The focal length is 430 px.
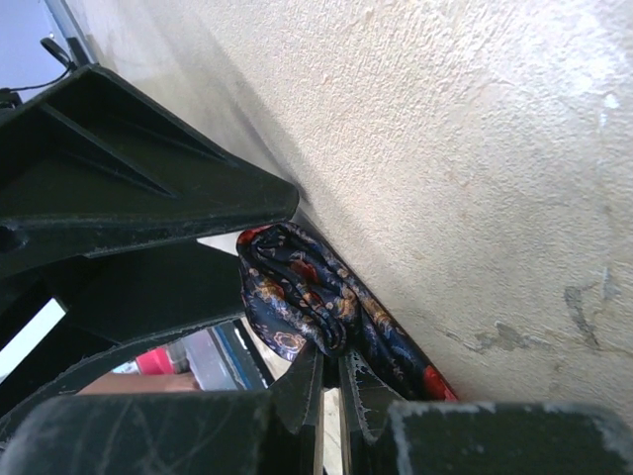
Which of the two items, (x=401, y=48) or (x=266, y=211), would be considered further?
(x=266, y=211)

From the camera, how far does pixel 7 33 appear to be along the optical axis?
650 mm

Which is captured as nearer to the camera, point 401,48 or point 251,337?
point 401,48

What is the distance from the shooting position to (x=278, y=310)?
136mm

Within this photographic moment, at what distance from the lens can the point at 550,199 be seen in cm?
6.7

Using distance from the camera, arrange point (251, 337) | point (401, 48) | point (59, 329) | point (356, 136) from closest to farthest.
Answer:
point (401, 48)
point (356, 136)
point (59, 329)
point (251, 337)

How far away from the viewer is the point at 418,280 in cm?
10.8

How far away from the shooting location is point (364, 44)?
9.2 centimetres

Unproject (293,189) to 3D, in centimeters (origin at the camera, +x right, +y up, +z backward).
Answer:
(-0.7, 1.6, -14.3)

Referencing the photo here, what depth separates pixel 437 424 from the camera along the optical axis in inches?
1.30

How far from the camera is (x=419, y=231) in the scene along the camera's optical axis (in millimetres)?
100

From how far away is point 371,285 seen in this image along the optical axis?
13.1 centimetres

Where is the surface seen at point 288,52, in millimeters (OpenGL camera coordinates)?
(-8, 52, -121)

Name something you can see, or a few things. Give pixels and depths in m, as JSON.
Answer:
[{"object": "folded fabric", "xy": [300, 287], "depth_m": 0.137}]

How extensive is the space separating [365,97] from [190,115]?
0.158 m

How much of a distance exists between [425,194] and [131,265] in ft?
0.474

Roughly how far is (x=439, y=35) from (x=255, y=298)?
0.096 meters

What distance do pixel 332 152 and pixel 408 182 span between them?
0.031m
